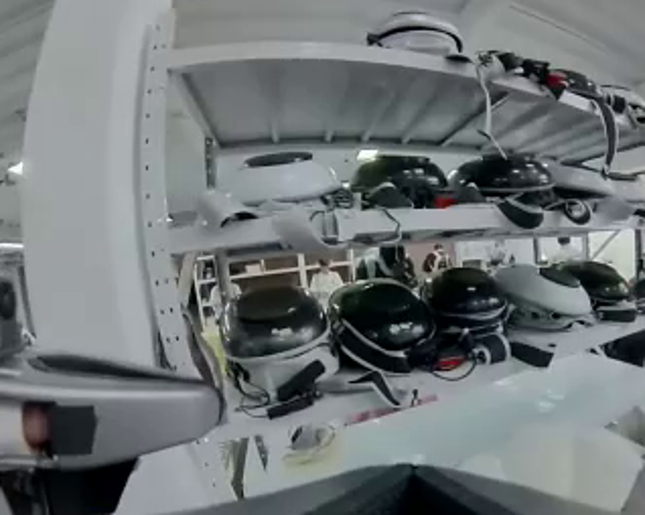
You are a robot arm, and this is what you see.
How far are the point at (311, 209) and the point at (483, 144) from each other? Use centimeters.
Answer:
About 106.3cm, straight-line.
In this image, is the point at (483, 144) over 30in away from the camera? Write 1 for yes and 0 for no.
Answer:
1
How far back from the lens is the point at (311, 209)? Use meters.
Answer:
It's roughly 0.721m from the lens.
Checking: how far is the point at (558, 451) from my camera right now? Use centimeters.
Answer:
About 56.8cm.
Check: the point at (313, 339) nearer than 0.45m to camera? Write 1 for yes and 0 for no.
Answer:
0
